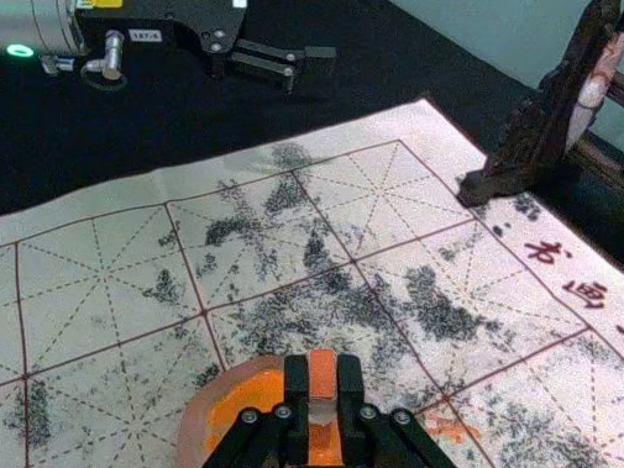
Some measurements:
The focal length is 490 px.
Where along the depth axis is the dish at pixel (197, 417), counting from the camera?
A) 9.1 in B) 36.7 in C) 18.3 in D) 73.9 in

A)

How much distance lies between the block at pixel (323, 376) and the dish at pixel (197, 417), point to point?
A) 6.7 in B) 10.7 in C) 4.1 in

C)

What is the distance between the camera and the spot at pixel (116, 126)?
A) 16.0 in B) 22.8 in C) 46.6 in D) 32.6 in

A)

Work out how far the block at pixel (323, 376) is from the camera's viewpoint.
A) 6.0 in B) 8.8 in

A)

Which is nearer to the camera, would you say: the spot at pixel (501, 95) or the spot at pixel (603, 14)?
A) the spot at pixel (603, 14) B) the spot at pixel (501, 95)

A)

